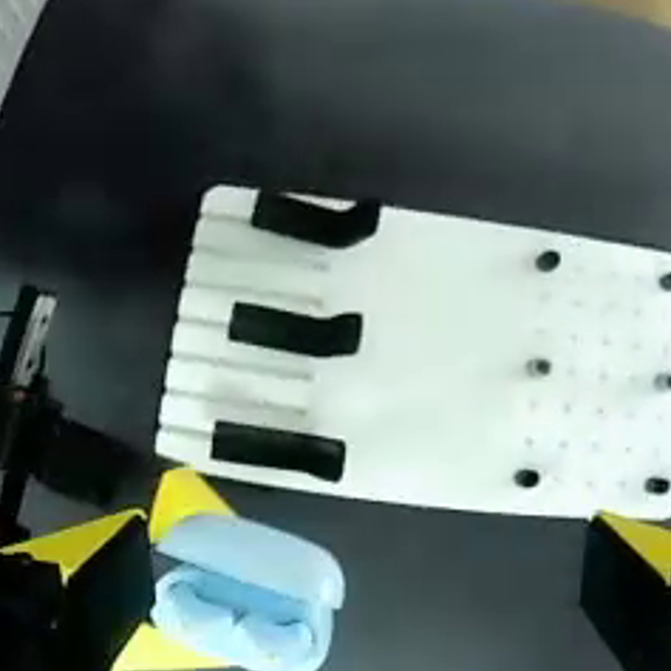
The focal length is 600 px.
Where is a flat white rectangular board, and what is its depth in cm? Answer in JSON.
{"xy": [479, 366], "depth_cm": 32.1}
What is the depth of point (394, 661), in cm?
29.3
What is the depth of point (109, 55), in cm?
35.9
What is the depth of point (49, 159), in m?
0.34
